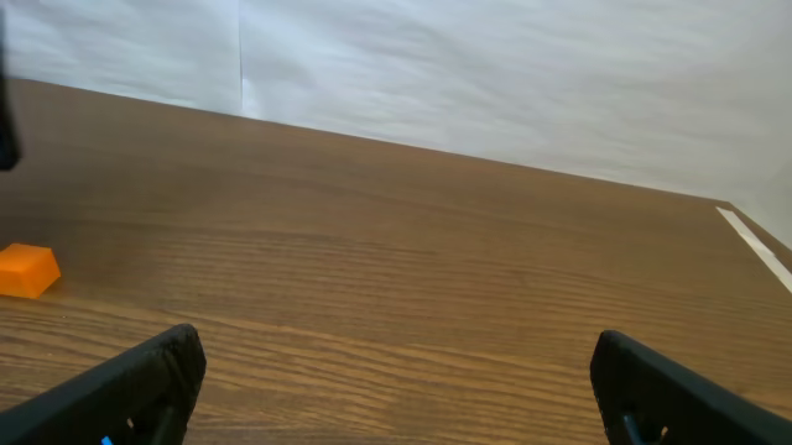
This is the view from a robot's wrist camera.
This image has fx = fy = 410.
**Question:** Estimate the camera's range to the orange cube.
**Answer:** 10.8 inches

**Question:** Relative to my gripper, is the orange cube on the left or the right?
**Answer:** left

